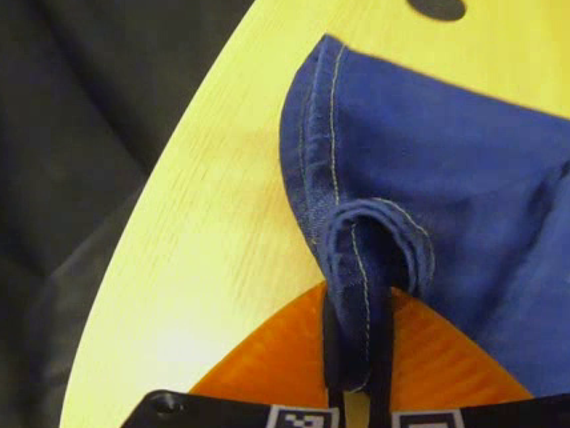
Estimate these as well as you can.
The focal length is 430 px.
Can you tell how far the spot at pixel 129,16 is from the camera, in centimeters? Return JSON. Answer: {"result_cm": 46.7}
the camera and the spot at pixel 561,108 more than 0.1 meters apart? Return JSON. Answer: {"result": true}
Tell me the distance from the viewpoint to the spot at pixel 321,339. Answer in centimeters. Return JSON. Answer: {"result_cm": 11.7}
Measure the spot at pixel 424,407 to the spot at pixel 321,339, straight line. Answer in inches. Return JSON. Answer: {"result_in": 1.6}
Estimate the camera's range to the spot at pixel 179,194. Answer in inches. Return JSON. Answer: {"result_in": 9.0}
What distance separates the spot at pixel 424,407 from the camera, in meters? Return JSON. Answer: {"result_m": 0.082}
